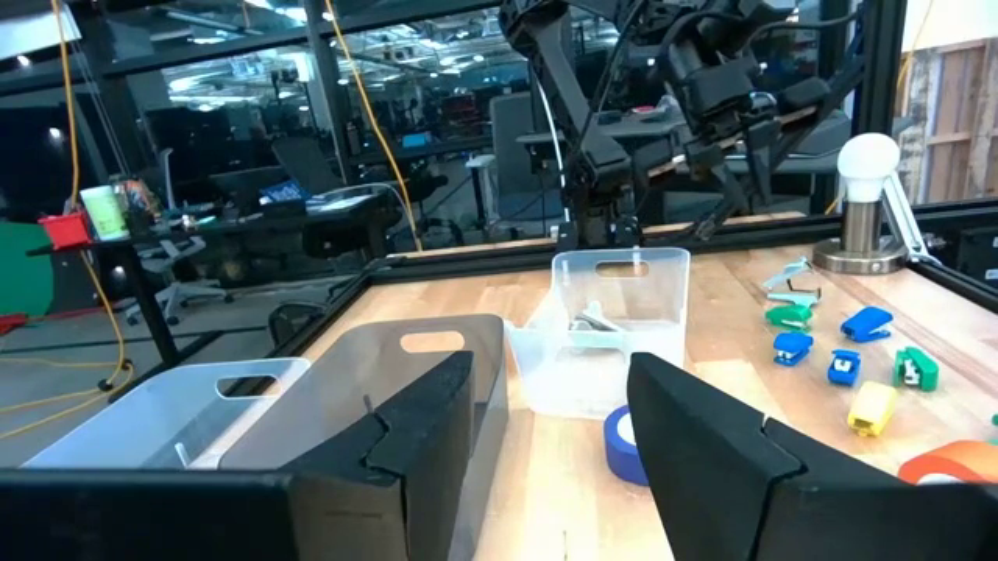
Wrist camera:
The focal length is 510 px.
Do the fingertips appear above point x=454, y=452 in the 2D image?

yes

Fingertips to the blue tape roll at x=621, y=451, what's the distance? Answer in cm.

26.4 cm

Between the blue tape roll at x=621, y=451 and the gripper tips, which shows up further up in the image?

the gripper tips

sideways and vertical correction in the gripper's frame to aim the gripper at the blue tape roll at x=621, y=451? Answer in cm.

right: 7.0 cm / down: 16.9 cm

